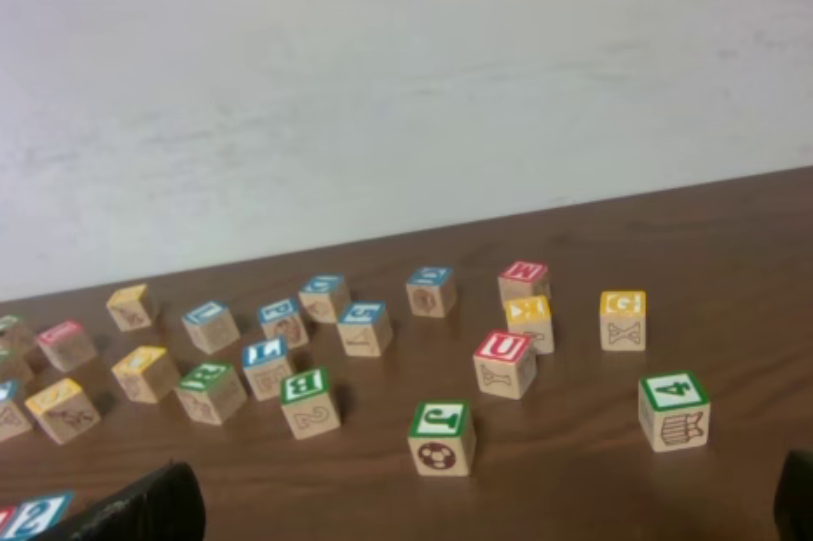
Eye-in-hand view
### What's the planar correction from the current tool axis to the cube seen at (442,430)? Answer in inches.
left 0.8; down 4.8

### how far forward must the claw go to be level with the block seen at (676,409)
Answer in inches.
7.0

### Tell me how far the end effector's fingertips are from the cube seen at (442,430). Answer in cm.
21.9

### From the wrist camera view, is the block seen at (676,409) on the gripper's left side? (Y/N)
N

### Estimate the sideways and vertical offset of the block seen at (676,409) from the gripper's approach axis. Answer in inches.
right 4.1; down 4.1

